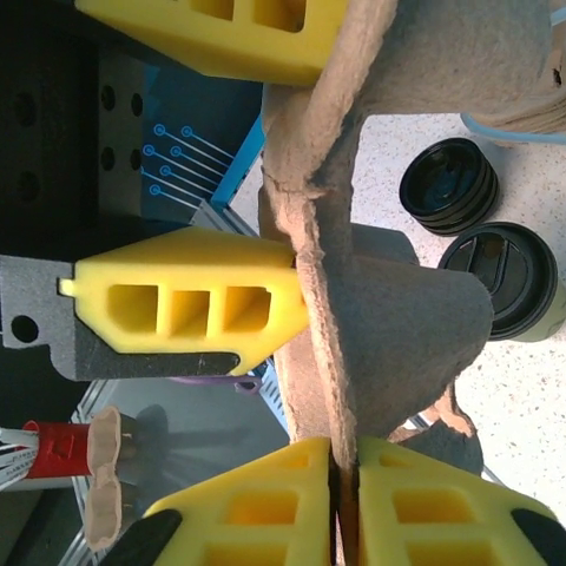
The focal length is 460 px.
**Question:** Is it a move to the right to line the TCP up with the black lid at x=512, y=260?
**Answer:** Yes.

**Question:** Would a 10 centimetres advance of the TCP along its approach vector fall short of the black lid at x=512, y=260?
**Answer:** Yes.

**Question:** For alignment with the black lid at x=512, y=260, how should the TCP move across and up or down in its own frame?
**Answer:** Right by 11.9 centimetres / down by 5.2 centimetres.

